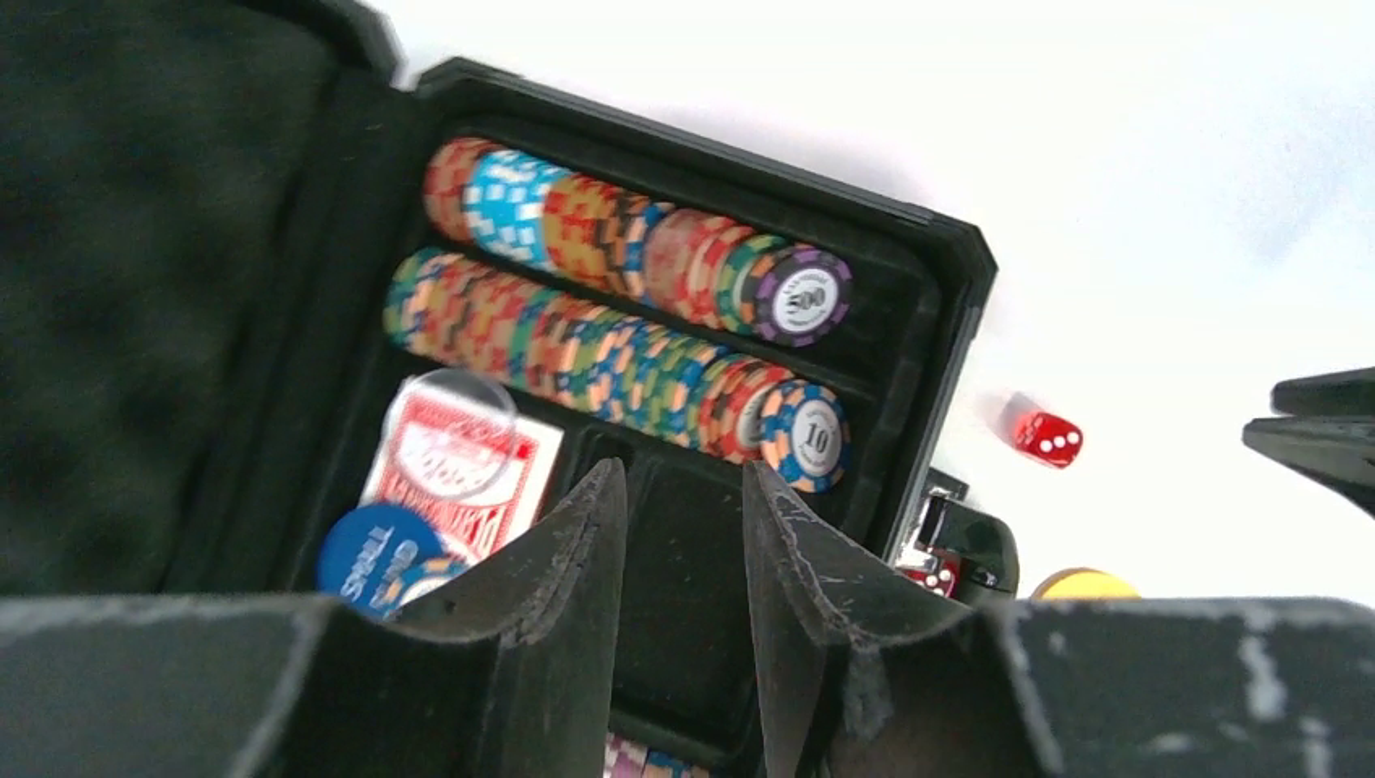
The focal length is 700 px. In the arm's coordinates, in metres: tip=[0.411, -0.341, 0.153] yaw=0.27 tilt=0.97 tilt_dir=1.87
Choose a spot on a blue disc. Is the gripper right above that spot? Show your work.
Blue disc: pixel (376, 550)
Where the gripper would land: (701, 465)
Gap right in the picture ~ -0.122 m
Gap up in the picture ~ -0.031 m
Picture right, in the arm's axes = (cos(yaw), sin(yaw)) = (cos(0.27), sin(0.27)) = (0.964, 0.267)
Picture up, in the arm's axes = (-sin(yaw), cos(yaw)) = (-0.267, 0.964)
Move = gap right * picture right + gap up * picture up = -0.122 * (0.964, 0.267) + (-0.031) * (-0.267, 0.964) = (-0.109, -0.062) m
Target = tip + move = (0.411, -0.341) + (-0.109, -0.062) = (0.302, -0.403) m
Distance to move = sqrt((-0.109)**2 + (-0.062)**2) = 0.125 m
Lined up (within 0.02 m)? 0.125 >= 0.02, so no
